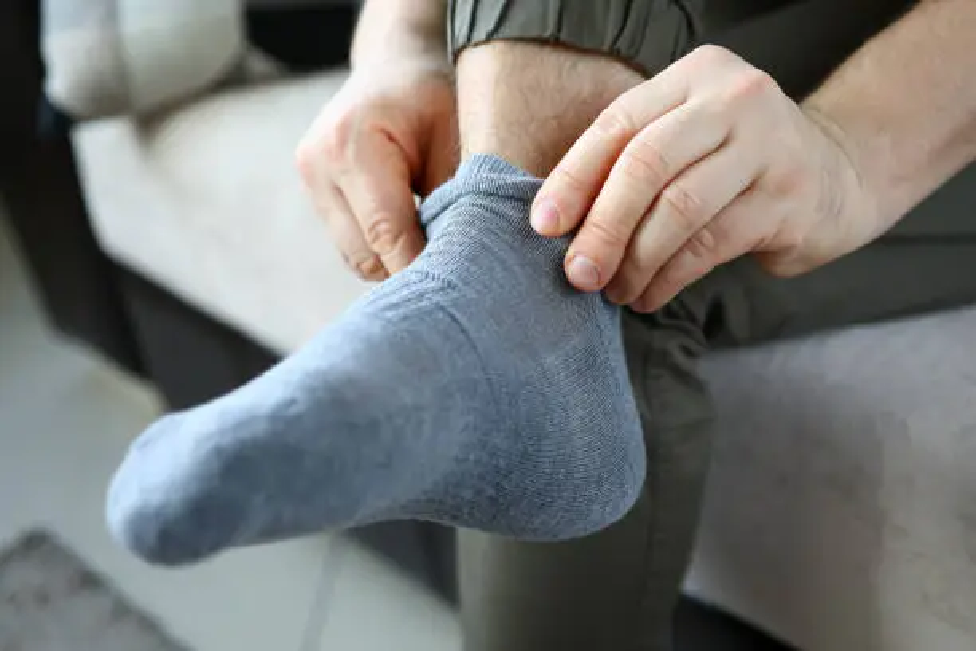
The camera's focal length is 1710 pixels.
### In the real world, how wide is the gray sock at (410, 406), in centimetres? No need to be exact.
11 cm

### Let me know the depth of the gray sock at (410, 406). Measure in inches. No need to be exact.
28 in

